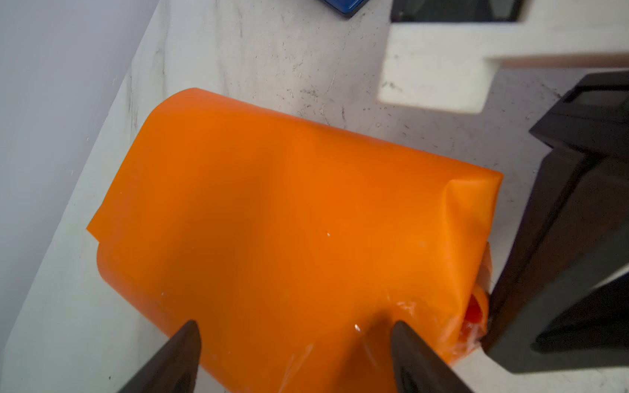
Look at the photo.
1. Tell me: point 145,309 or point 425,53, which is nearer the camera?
point 425,53
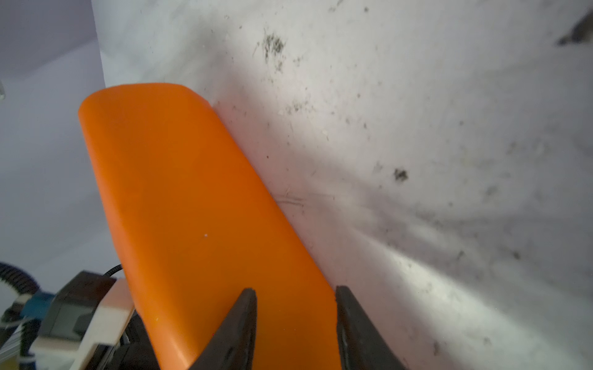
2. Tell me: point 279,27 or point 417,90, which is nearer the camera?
point 417,90
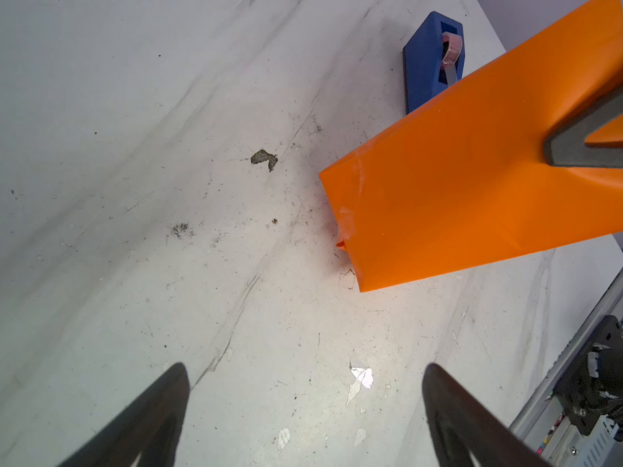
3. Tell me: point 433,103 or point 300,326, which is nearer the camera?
point 433,103
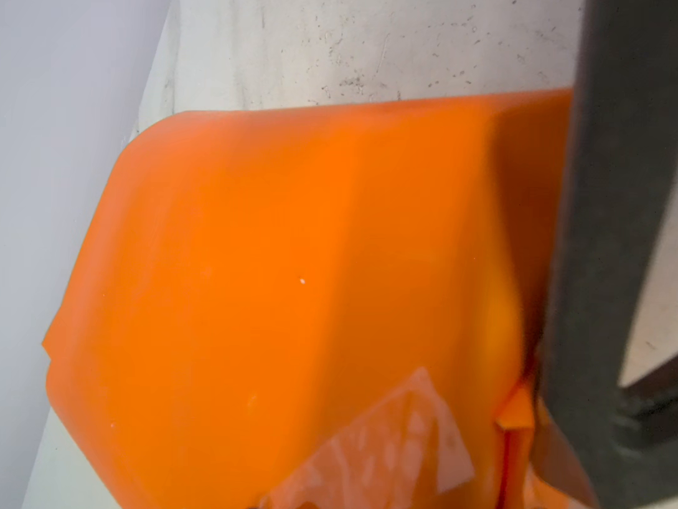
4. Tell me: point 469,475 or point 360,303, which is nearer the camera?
point 469,475
